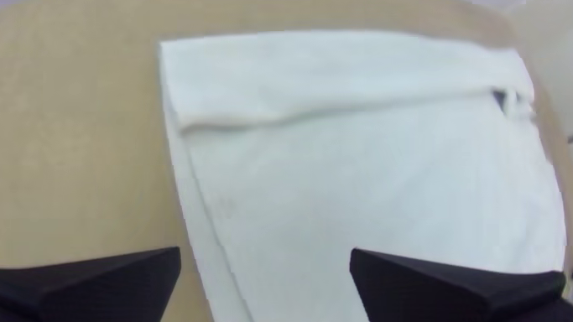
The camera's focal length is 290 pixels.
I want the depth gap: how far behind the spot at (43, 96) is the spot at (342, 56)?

8.6 centimetres

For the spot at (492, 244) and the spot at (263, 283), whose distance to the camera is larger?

The spot at (492, 244)

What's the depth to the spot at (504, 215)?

29.4 centimetres

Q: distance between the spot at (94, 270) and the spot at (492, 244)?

37.1 centimetres

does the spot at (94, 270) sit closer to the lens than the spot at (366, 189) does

Yes

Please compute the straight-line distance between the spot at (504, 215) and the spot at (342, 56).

28.6 centimetres

